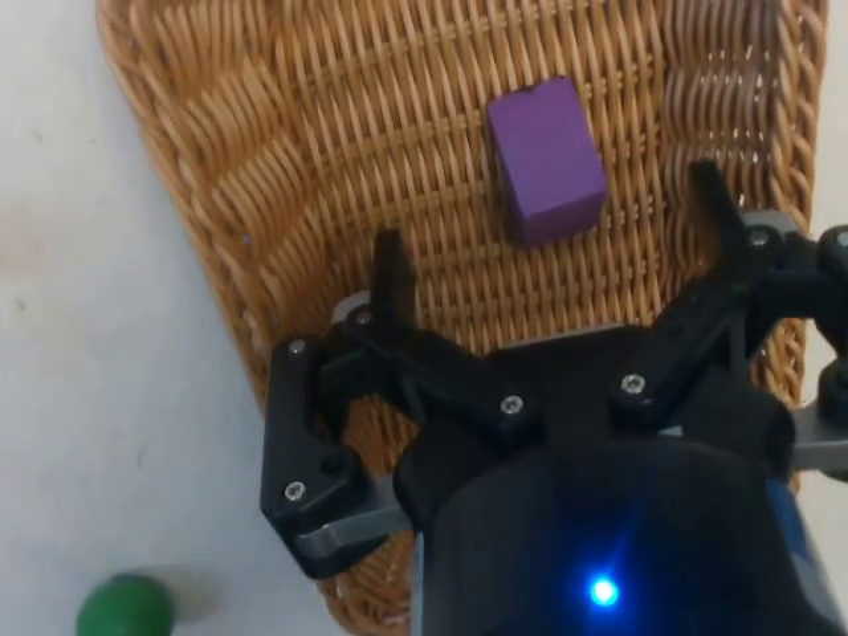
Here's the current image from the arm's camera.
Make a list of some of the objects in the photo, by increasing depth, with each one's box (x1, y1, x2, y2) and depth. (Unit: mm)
- purple block: [488, 78, 607, 246], 273 mm
- brown wicker basket: [98, 0, 827, 635], 278 mm
- green ball: [76, 575, 175, 636], 378 mm

